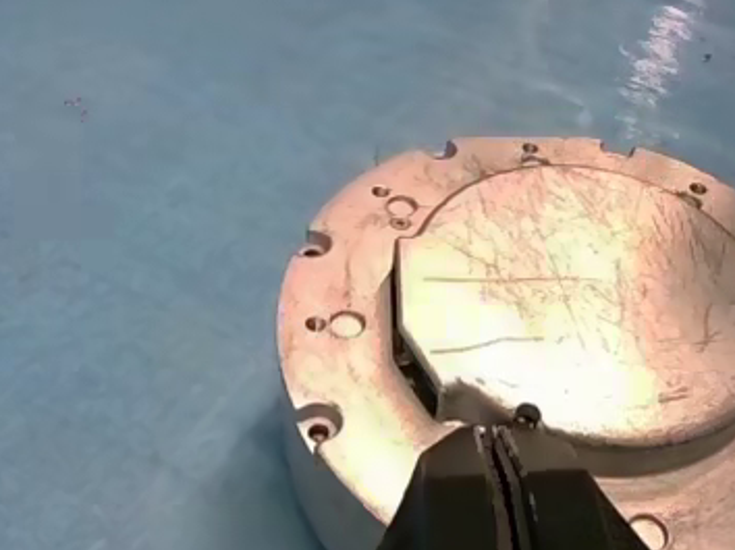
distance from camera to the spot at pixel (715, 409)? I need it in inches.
~4.1 in

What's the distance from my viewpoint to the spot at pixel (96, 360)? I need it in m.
~0.157 m

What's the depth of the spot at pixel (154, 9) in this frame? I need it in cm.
~27.4 cm

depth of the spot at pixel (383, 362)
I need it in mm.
~114 mm

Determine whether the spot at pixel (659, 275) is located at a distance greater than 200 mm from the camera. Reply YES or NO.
NO

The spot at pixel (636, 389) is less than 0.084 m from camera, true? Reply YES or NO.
NO

